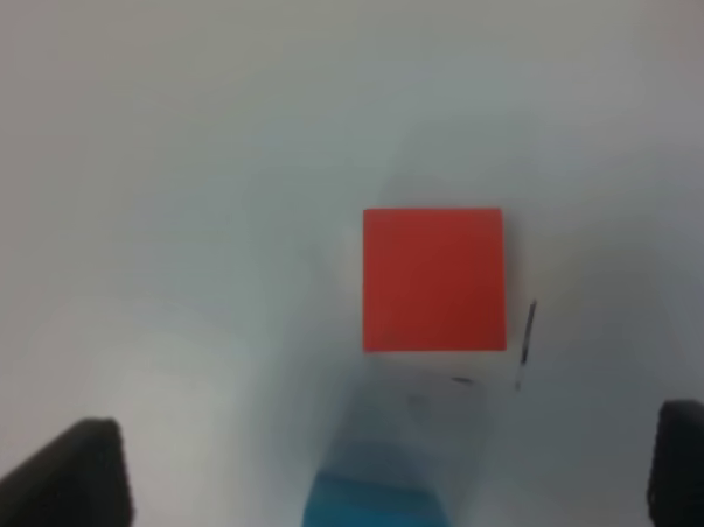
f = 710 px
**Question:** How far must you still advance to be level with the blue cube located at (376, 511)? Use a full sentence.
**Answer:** The along-axis distance from the fingertips to the blue cube located at (376, 511) works out to 2.0 inches.

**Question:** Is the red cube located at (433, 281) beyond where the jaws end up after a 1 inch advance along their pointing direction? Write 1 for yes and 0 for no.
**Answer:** 1

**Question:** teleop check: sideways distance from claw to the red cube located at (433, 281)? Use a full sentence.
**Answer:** Laterally, the red cube located at (433, 281) lies away from the gripper tips by 0.8 inches right.

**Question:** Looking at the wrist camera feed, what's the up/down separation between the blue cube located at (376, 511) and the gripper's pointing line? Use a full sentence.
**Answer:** In end-effector coordinates, the vertical delta from the gripper's pointing axis to the blue cube located at (376, 511) is 2.3 inches down.

